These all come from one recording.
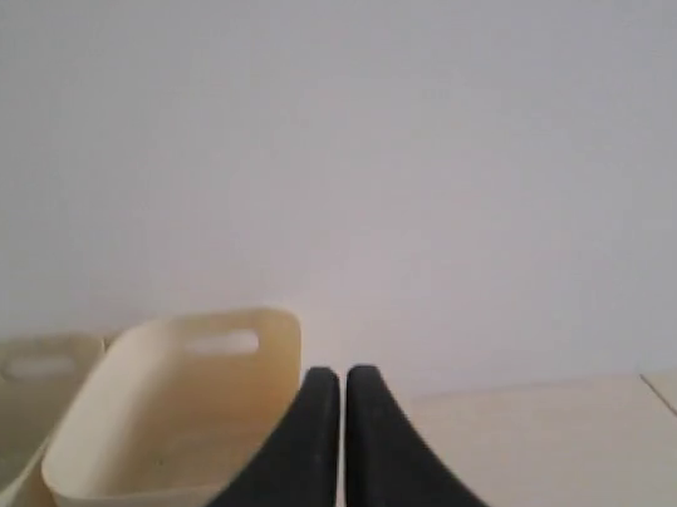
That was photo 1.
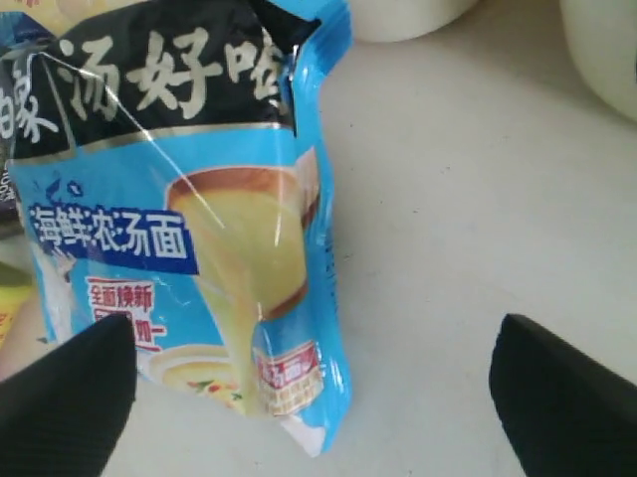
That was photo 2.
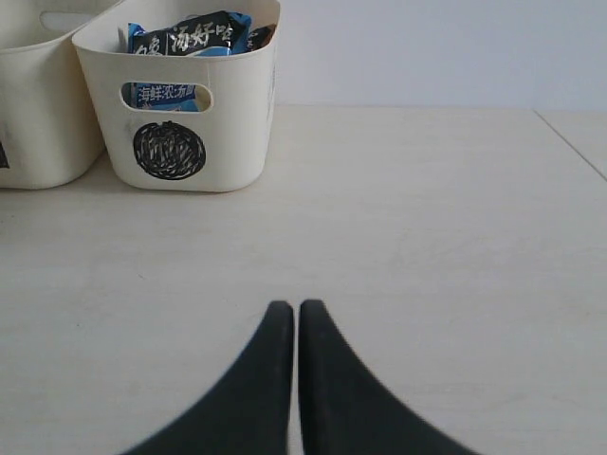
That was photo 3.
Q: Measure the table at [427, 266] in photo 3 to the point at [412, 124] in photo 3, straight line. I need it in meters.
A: 0.284 m
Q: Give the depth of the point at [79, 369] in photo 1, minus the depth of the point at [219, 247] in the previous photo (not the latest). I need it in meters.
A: 0.481 m
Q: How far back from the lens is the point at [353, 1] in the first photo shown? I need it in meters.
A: 0.497 m
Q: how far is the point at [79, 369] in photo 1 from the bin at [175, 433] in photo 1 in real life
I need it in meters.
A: 0.115 m
